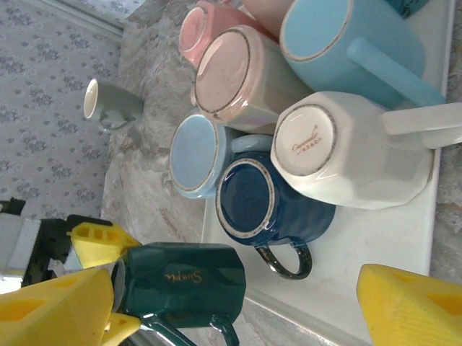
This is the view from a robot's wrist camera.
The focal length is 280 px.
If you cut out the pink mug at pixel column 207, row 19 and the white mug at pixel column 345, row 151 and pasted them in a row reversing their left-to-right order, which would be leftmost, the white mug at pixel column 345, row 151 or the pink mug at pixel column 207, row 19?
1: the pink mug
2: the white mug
2
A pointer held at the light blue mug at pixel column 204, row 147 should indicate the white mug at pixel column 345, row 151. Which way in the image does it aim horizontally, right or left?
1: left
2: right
2
